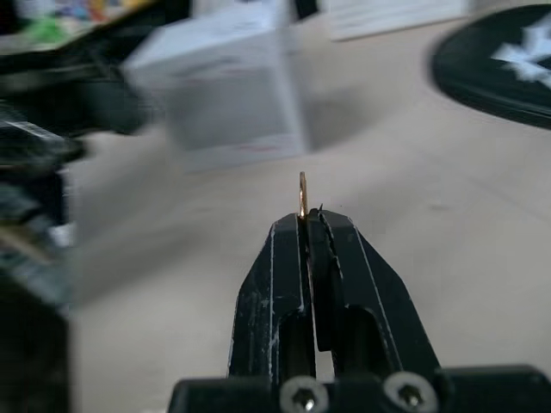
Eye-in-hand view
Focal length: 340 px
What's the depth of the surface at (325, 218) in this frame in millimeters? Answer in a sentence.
The distance between the lens and the surface at (325, 218) is 85 mm.
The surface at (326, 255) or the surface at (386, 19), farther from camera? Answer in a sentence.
Of the surface at (326, 255) and the surface at (386, 19), the more distant from the viewpoint is the surface at (386, 19).
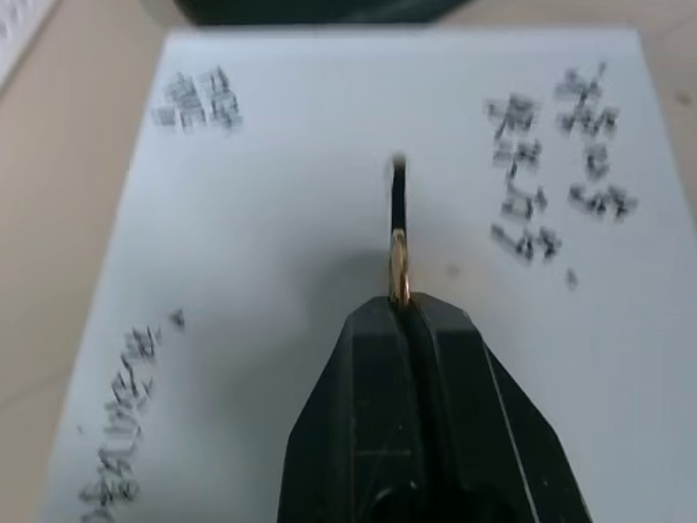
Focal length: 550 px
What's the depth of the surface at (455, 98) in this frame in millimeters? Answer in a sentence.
The distance between the lens and the surface at (455, 98) is 127 mm.
